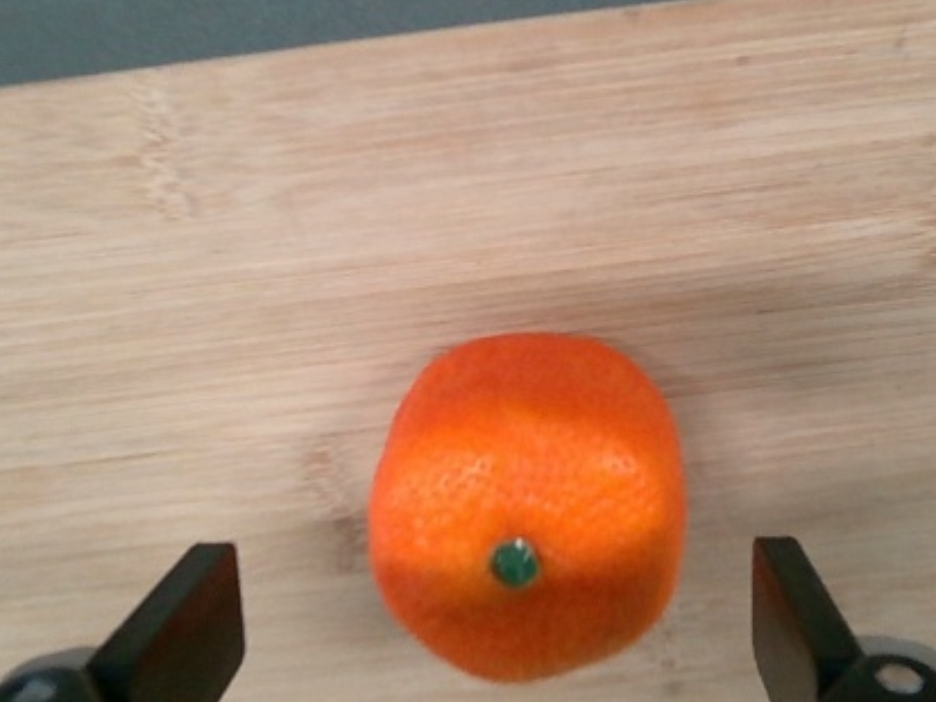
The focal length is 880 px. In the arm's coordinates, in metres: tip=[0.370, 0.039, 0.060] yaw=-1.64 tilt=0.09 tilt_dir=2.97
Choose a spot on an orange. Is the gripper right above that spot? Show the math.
Orange: pixel (526, 515)
Where the gripper would land: (500, 597)
Error right in the image ≈ 0.006 m
Error up in the image ≈ 0.016 m
Image right, in the arm's axes = (cos(yaw), sin(yaw)) = (cos(-1.64), sin(-1.64)) = (-0.069, -0.998)
Image up, in the arm's axes = (-sin(yaw), cos(yaw)) = (0.998, -0.069)
Move = error right × image right + error up × image up = 0.006 × (-0.069, -0.998) + 0.016 × (0.998, -0.069) = (0.016, -0.007) m
Goal = tip + move = (0.370, 0.039) + (0.016, -0.007) = (0.386, 0.032) m
Distance to move = √(0.016² + (-0.007)²) = 0.017 m
Lined up (within 0.02 m)? 0.017 < 0.02, so yes
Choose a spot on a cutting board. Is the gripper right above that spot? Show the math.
Cutting board: pixel (878, 216)
Where the gripper would land: (500, 597)
Error right in the image ≈ 0.086 m
Error up in the image ≈ 0.064 m
Image right, in the arm's axes = (cos(yaw), sin(yaw)) = (cos(-1.64), sin(-1.64)) = (-0.069, -0.998)
Image up, in the arm's axes = (-sin(yaw), cos(yaw)) = (0.998, -0.069)
Move = error right × image right + error up × image up = 0.086 × (-0.069, -0.998) + 0.064 × (0.998, -0.069) = (0.058, -0.090) m
Goal = tip + move = (0.370, 0.039) + (0.058, -0.090) = (0.428, -0.051) m
Distance to move = √(0.058² + (-0.090)²) = 0.107 m
Lined up (within 0.02 m)? 0.107 ≥ 0.02, so no
